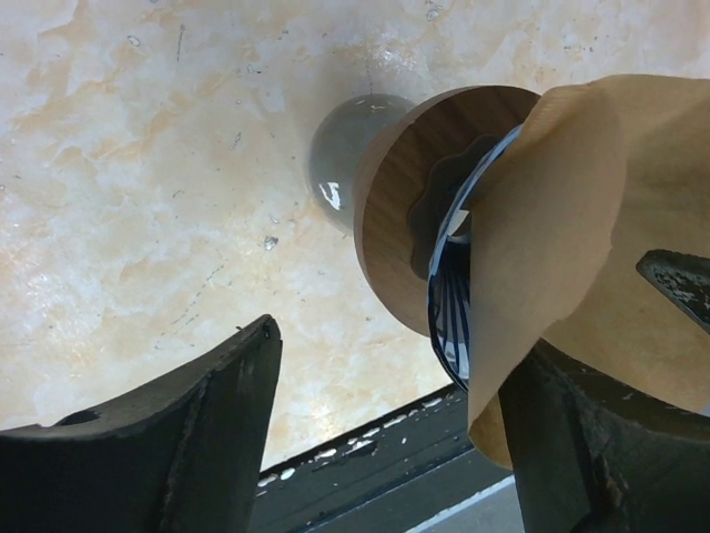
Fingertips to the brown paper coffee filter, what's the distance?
8.8 centimeters.

